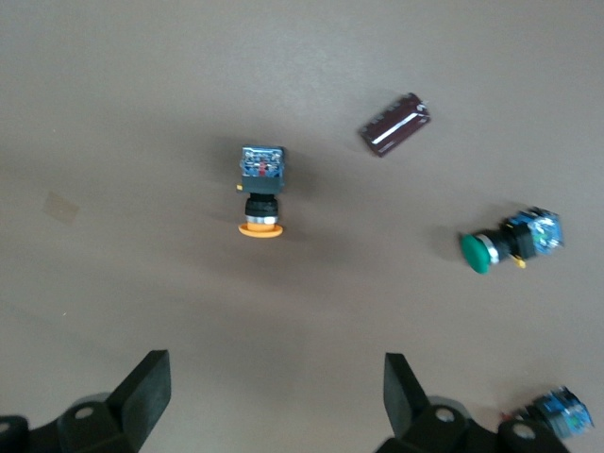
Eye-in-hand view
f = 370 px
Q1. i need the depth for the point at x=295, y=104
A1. Around 12.4in.

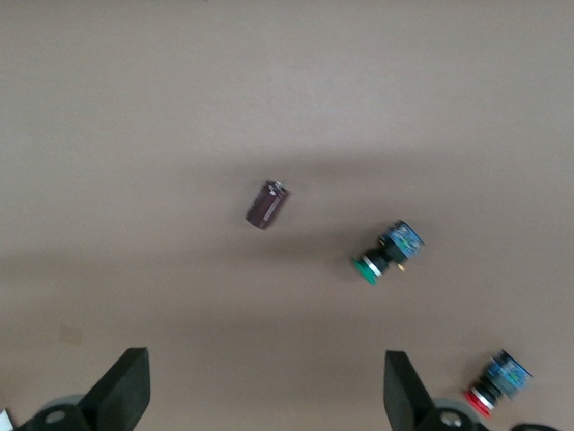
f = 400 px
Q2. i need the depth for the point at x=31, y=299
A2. Around 20.7in.

